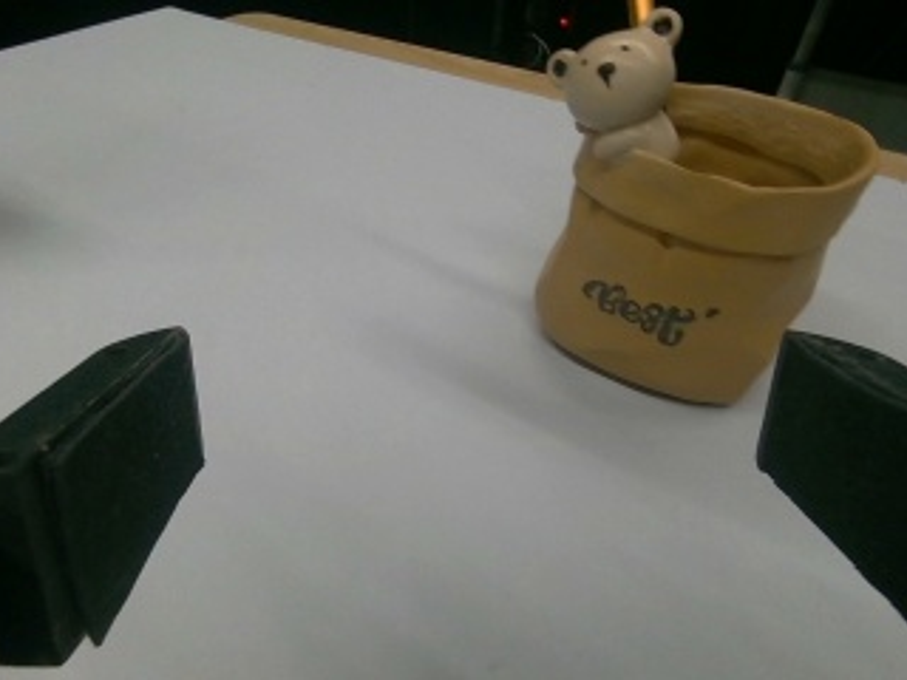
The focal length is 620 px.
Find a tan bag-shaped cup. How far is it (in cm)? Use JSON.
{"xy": [678, 276], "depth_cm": 16.8}
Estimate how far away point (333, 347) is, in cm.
22.1
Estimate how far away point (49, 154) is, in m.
0.341
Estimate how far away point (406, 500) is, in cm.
17.3
